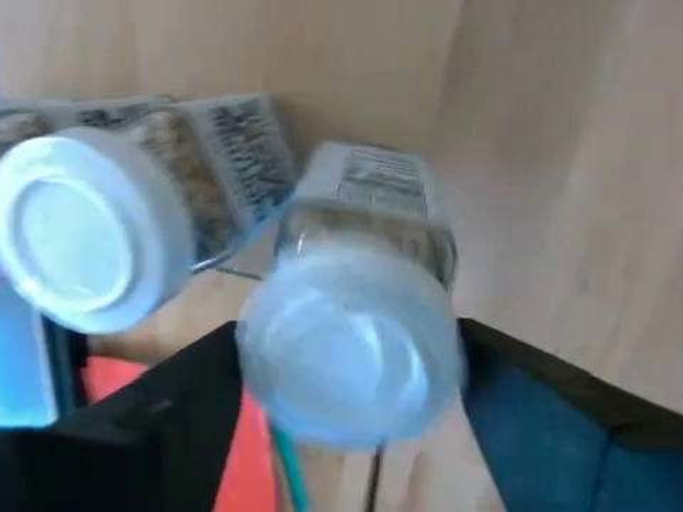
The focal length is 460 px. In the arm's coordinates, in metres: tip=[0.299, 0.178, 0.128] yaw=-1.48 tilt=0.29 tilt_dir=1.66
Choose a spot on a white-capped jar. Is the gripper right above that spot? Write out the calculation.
White-capped jar: pixel (353, 360)
Spot straight below the gripper: (352, 340)
Gap right in the image ≈ 0.005 m
Gap up in the image ≈ 0.011 m (measured parallel to the ground, though from here the point appears below the landing spot)
Image right, in the arm's axes = (cos(yaw), sin(yaw)) = (cos(-1.48), sin(-1.48)) = (0.091, -0.996)
Image up, in the arm's axes = (-sin(yaw), cos(yaw)) = (0.996, 0.091)
Move = gap right × image right + gap up × image up = 0.005 × (0.091, -0.996) + 0.011 × (0.996, 0.091) = (0.011, -0.004) m
Target = tip + move = (0.299, 0.178) + (0.011, -0.004) = (0.310, 0.174) m
Length of the move = √(0.011² + (-0.004)²) = 0.012 m
Lined up (within 0.02 m)? 0.012 < 0.02, so yes
